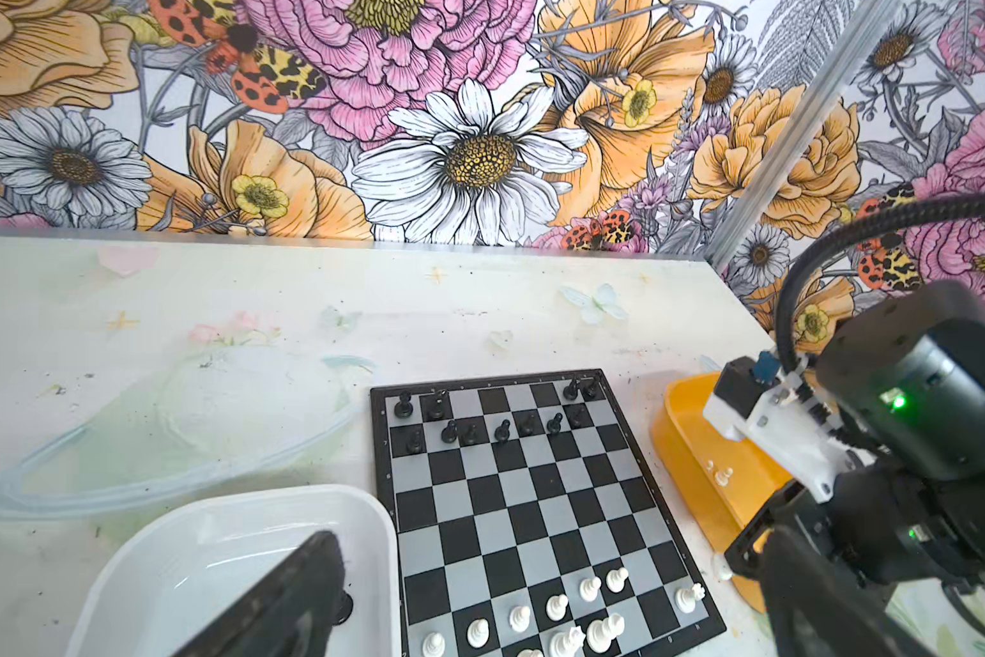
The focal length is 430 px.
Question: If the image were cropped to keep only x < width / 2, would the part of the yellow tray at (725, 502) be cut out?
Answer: yes

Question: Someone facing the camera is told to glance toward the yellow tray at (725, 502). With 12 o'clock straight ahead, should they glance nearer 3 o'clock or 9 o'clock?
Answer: 9 o'clock

